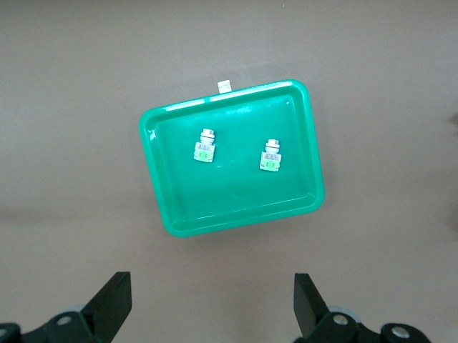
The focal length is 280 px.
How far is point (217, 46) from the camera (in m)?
0.534
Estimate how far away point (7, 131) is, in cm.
56.1
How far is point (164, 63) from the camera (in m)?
0.539
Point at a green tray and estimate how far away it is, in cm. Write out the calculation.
Location: (226, 193)
Opposite edges: (151, 176), (317, 142)
Size in pixels = √((317 − 151)² + (176 − 142)²) = 169 px
Physical size ≈ 33.1 cm
Depth = focal length × physical size / size in pixels = 280 × 33.1 / 169 = 54.8 cm
